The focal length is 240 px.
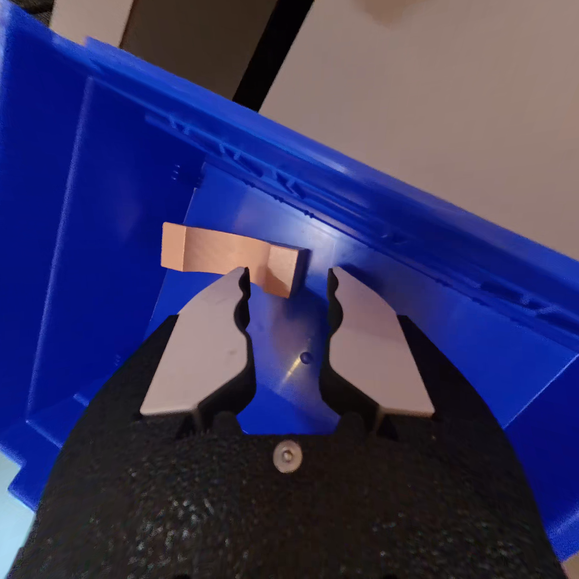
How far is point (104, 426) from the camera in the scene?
2.27 inches

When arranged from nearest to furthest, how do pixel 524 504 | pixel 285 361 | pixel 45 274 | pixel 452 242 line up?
1. pixel 524 504
2. pixel 452 242
3. pixel 45 274
4. pixel 285 361

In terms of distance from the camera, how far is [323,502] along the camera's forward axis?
43 mm

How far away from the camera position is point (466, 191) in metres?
0.140

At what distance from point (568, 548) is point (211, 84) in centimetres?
32.1

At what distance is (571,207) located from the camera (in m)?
0.130

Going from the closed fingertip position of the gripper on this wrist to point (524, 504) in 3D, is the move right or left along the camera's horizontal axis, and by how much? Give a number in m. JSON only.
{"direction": "right", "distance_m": 0.045}

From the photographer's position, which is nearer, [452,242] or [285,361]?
[452,242]

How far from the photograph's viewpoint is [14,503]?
11.58 inches

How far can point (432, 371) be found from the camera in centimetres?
7.1

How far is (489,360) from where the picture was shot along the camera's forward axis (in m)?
0.151

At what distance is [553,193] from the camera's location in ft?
0.428

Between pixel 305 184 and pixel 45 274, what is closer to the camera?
pixel 305 184

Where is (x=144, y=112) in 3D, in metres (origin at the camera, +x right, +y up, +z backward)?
(-0.069, 0.085, -0.116)

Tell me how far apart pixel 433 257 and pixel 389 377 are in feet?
0.179

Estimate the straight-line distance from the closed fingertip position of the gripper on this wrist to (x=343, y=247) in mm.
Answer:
43

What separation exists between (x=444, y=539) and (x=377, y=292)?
13.1 centimetres

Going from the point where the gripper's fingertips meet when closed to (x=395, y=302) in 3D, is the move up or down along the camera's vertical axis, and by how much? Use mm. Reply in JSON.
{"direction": "down", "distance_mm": 19}

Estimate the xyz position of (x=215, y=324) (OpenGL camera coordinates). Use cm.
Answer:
(-2.7, -1.2, -8.7)

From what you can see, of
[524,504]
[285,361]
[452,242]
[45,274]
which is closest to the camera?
[524,504]

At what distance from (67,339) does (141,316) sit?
0.170 feet

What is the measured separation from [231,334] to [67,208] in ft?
0.349

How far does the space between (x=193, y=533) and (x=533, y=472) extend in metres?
0.185

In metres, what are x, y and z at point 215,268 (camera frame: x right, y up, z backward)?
(-0.052, 0.015, -0.172)

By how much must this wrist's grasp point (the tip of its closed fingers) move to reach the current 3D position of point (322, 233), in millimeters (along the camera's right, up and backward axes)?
(22, 27, -18)

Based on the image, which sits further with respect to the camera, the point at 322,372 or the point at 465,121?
the point at 465,121

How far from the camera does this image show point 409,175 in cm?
14.6
